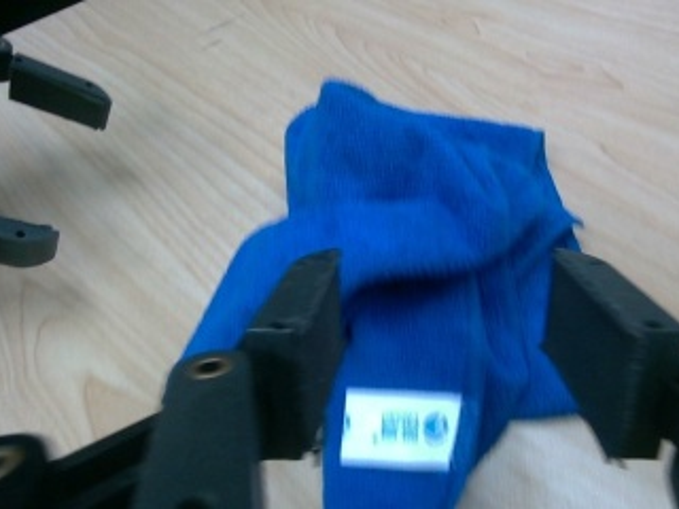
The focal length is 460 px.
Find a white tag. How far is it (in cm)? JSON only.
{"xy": [399, 429], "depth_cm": 13.3}
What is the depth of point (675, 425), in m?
0.07
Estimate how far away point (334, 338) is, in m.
0.09
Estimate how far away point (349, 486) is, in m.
0.13
